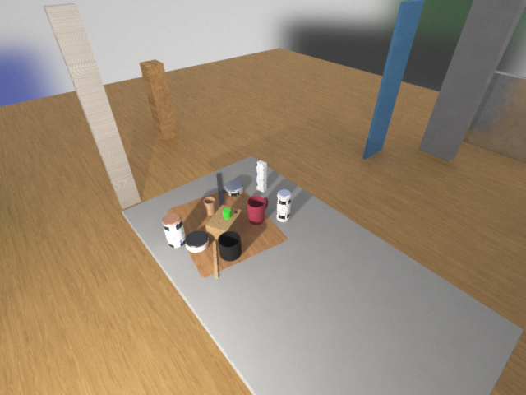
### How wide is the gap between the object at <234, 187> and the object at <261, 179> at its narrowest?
approximately 63 mm

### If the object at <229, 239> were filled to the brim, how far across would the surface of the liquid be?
approximately 73 mm

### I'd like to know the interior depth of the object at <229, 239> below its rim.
approximately 67 mm

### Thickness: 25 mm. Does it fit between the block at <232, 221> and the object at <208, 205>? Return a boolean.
true

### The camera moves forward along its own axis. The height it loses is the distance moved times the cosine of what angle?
approximately 51°

